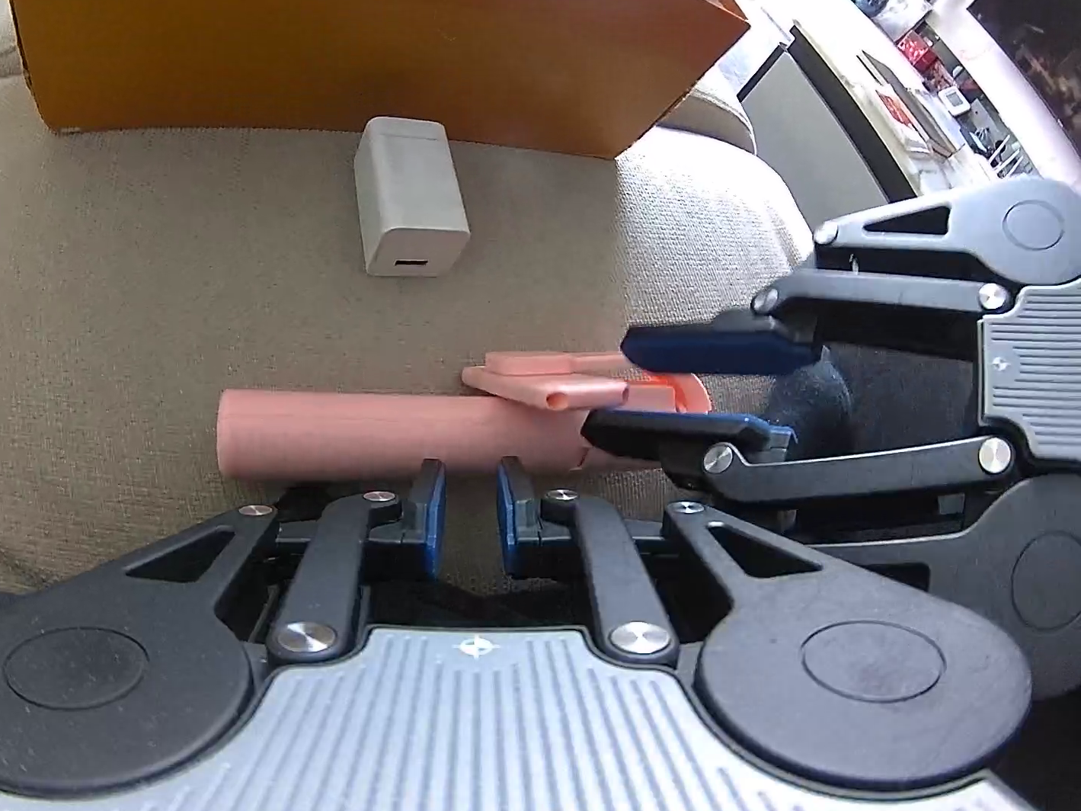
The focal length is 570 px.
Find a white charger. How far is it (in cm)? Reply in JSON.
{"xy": [407, 207], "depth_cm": 20.2}
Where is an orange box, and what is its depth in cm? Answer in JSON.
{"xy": [318, 26], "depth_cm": 17.9}
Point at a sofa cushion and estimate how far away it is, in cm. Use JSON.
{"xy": [90, 283], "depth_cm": 16.9}
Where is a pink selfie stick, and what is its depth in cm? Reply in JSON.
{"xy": [394, 428], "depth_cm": 16.3}
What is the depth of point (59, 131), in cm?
18.7
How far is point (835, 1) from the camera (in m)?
1.649
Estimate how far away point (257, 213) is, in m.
0.207
